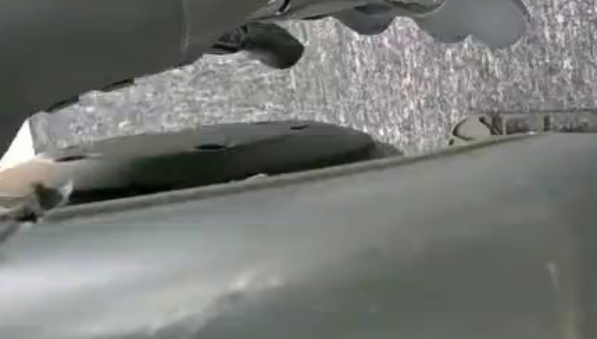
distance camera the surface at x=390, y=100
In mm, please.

The camera is 647 millimeters from the surface at x=390, y=100.

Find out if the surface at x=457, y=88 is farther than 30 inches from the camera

No.

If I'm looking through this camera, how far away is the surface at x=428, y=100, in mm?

617 millimeters.

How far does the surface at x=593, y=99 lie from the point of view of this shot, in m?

0.515 meters or so.

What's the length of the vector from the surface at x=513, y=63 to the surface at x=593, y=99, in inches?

The distance is about 3.3 inches.

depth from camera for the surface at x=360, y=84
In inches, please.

I'd say 26.1 inches.

